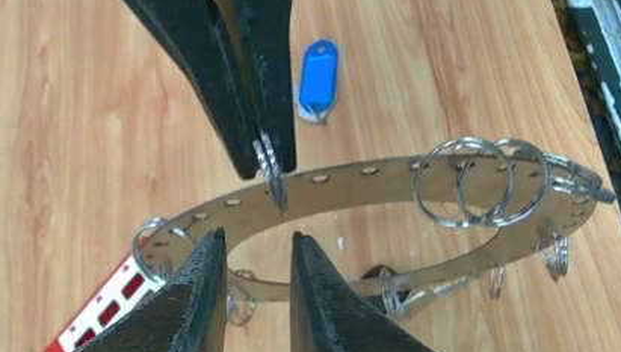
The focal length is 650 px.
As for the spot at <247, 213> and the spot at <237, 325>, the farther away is the spot at <237, 325>.
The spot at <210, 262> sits 12.3 cm from the camera.
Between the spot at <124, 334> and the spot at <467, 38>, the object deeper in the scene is the spot at <467, 38>.
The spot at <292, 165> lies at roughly 15.3 cm from the camera.
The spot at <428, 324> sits 33.0 cm from the camera.
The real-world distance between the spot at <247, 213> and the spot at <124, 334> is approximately 8.0 cm.
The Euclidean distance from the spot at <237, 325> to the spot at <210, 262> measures 25.9 cm.
